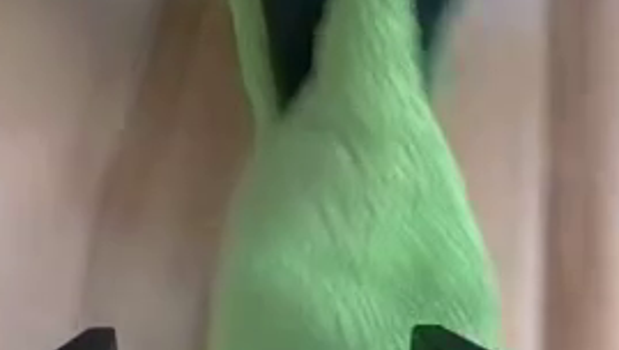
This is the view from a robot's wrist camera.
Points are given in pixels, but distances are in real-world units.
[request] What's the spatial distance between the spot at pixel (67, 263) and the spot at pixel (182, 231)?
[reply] about 0.026 m
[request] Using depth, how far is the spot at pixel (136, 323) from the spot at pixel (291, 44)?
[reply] about 0.063 m
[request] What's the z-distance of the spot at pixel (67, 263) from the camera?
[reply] about 0.149 m
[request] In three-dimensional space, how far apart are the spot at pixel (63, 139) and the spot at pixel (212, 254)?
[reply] about 0.043 m
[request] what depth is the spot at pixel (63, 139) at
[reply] about 0.162 m
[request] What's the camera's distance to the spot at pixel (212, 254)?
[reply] about 0.159 m
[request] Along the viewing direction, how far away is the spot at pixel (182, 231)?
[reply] about 0.159 m
